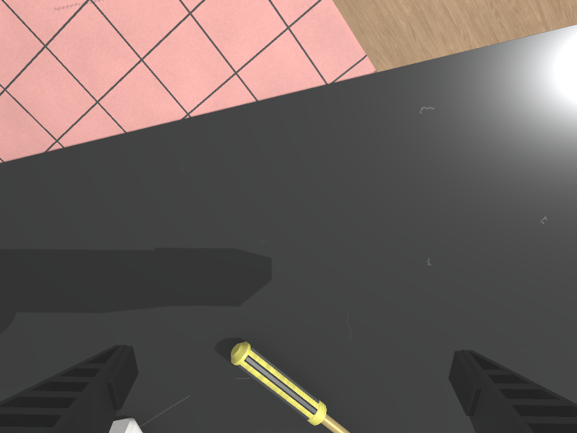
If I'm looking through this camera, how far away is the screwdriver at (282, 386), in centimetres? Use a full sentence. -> Measured from the camera, the screwdriver at (282, 386) is 19.8 centimetres away.
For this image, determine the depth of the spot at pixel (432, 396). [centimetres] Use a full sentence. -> From where the picture was taken, the spot at pixel (432, 396) is about 21.7 centimetres away.
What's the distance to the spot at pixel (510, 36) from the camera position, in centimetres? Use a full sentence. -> The distance from the camera to the spot at pixel (510, 36) is 94.7 centimetres.
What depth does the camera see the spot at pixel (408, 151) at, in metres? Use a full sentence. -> The spot at pixel (408, 151) has a depth from the camera of 0.159 metres.
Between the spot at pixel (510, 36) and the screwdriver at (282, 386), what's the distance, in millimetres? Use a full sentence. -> The vector from the spot at pixel (510, 36) to the screwdriver at (282, 386) has a length of 1102 millimetres.
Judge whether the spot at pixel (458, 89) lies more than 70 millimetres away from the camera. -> Yes.
